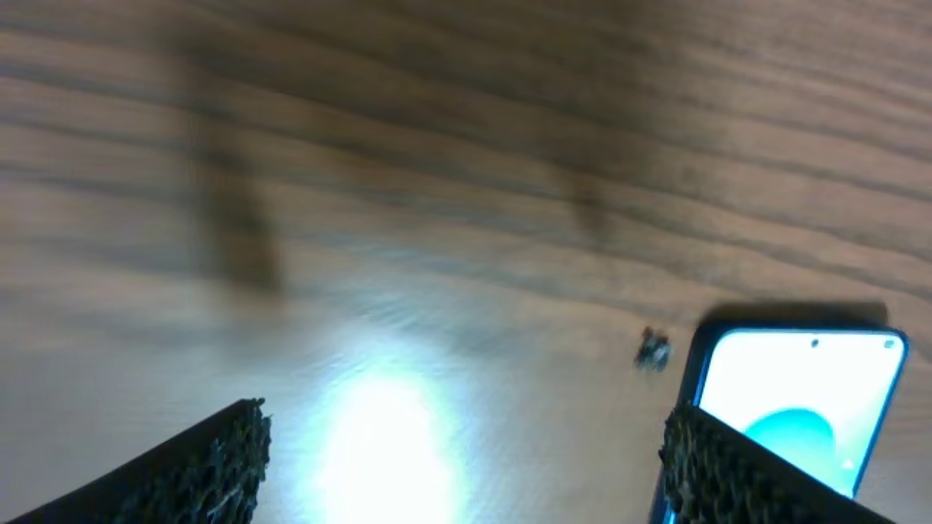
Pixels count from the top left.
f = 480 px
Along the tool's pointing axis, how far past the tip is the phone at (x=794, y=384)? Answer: 4.6 cm
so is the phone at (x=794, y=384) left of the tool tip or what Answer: no
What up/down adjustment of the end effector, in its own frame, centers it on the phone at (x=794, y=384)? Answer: down by 2.8 cm
